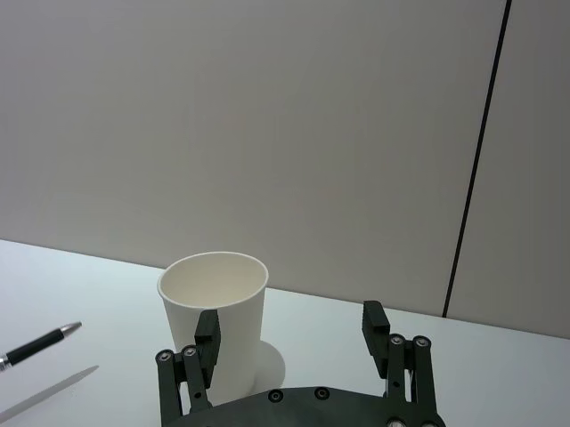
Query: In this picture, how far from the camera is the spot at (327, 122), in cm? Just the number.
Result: 36.9
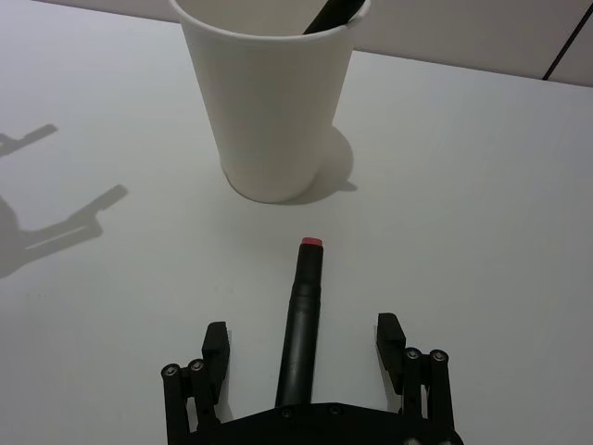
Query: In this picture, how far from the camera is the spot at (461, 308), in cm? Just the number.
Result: 19.9
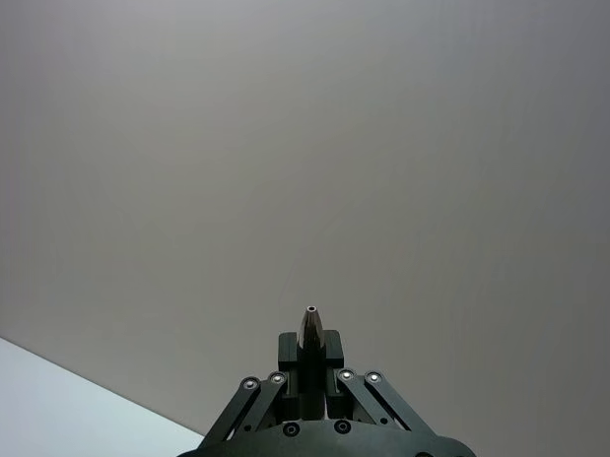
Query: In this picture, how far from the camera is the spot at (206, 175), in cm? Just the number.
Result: 46.2
